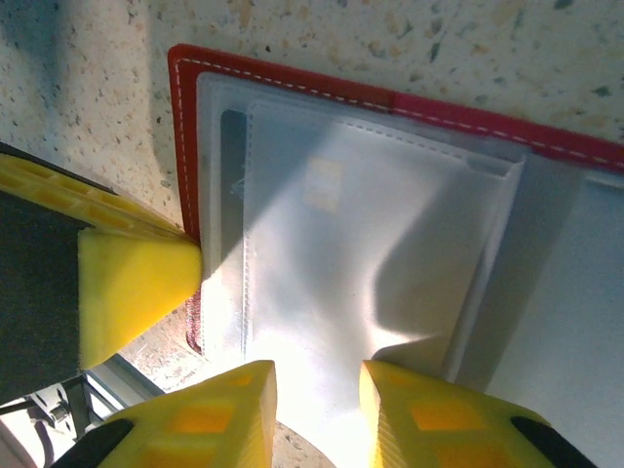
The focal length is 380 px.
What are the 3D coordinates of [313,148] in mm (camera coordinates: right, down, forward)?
(0, -20, 84)

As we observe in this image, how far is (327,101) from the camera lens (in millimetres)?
81

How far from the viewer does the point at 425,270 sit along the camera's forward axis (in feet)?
0.262

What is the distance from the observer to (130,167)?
0.129 meters

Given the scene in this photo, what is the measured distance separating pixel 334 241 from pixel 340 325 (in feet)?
0.078

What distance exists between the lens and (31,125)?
0.157 meters

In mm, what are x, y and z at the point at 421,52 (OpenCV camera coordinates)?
(20, -34, 68)

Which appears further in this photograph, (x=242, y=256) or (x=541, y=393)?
(x=242, y=256)

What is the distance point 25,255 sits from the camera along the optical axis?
77 millimetres

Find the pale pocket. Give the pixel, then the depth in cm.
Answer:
(370,253), 8.6 cm

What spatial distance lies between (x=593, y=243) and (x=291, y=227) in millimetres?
62

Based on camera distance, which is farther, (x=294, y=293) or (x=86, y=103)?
(x=86, y=103)

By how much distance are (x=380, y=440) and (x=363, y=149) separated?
56 mm

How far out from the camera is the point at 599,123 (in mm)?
59

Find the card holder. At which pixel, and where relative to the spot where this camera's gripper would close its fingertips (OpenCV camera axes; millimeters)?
(181, 136), offset (-39, -63, 15)

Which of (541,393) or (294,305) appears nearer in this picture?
(541,393)

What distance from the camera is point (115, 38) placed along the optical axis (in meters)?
0.110

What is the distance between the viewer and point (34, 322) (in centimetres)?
8.1
